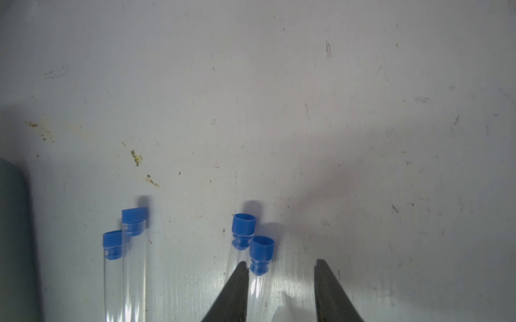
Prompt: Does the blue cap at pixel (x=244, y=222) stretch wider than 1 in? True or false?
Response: false

